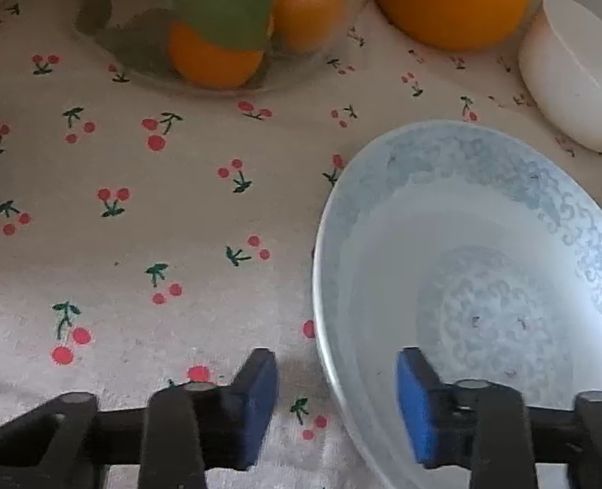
Find the distance between the spot at pixel (155, 159) and the camera. (in meters)
About 0.18 m
Find the distance between the spot at pixel (331, 282) and the camera. (in meters)
About 0.17 m
Find the distance between the spot at pixel (165, 235) and the camera. (in meters)
About 0.17 m
Find the distance between the spot at pixel (87, 426) and the camera. (in meters)
About 0.09 m
Find the distance between the spot at pixel (48, 93) and the camera. (in meters)
About 0.18 m
